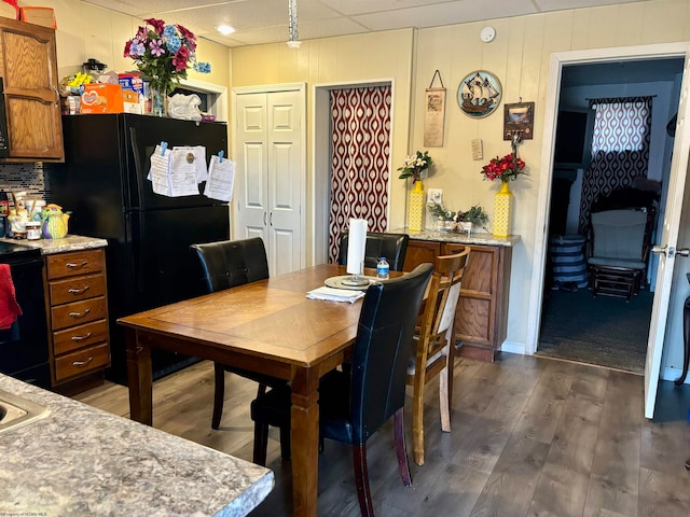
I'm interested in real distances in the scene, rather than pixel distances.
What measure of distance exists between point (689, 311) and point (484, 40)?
2238 mm

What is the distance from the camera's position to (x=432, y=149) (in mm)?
4059

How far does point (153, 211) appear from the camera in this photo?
320 cm

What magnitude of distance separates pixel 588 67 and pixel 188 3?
151 inches

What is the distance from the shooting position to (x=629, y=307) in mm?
5258

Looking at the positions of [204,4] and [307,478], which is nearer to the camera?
[307,478]

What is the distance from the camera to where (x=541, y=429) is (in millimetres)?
2754

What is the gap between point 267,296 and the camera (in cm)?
239

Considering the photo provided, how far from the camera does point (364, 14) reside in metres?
3.65

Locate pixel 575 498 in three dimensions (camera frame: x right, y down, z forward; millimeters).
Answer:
(947, 987, 2168)

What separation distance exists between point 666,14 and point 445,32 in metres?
1.41

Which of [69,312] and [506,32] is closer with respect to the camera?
[69,312]

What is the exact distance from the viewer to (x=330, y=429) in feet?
6.13

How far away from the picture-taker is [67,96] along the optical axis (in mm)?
3191

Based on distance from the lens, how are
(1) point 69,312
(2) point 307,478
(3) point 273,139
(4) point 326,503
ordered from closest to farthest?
(2) point 307,478
(4) point 326,503
(1) point 69,312
(3) point 273,139

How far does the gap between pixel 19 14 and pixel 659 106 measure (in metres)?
6.30

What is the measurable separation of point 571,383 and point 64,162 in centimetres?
346

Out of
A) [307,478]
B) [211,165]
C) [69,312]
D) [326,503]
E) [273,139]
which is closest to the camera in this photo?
[307,478]

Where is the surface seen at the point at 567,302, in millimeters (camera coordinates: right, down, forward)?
(2314, 454, 5477)

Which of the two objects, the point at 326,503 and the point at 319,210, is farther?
the point at 319,210

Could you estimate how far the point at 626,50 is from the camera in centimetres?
336

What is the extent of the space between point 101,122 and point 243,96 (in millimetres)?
1908

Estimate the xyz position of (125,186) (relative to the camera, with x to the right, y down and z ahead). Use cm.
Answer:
(-127, -41, 304)
